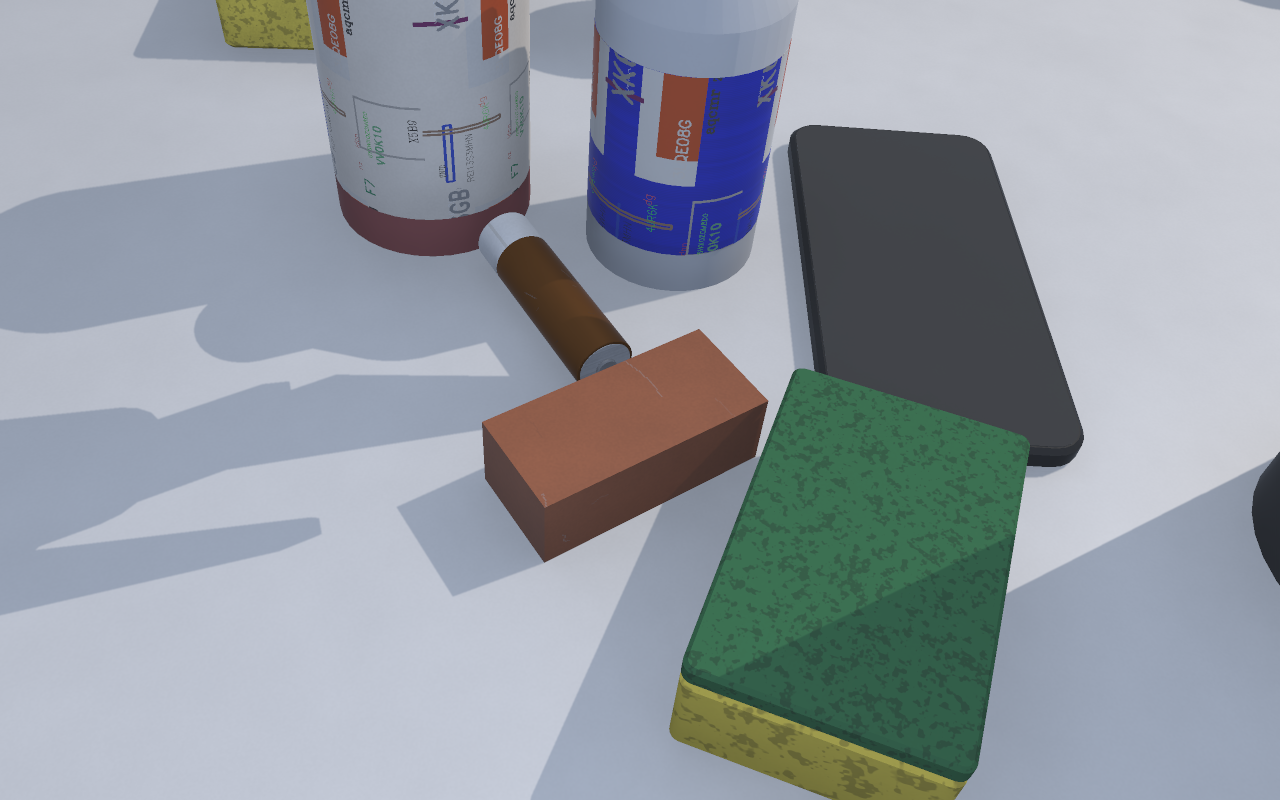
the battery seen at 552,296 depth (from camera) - 32.1 cm
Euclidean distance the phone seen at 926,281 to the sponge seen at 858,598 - 14.6 cm
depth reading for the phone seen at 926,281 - 35.1 cm
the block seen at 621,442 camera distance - 27.7 cm
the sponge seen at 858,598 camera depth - 23.8 cm
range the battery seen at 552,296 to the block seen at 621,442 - 6.3 cm
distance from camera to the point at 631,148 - 31.7 cm
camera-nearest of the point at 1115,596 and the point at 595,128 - the point at 1115,596
